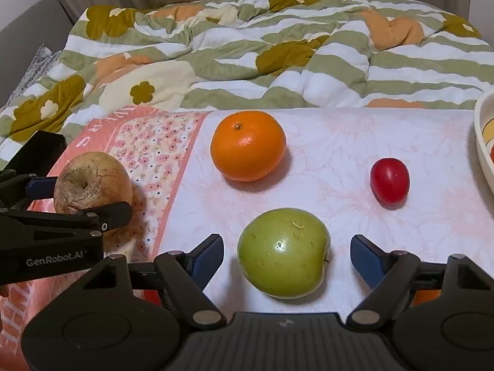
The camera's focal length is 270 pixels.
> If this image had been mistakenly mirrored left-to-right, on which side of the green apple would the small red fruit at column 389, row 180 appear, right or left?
left
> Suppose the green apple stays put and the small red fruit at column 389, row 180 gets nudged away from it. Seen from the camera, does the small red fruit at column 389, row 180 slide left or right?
right
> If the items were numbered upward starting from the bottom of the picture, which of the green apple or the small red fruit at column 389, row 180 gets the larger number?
the small red fruit
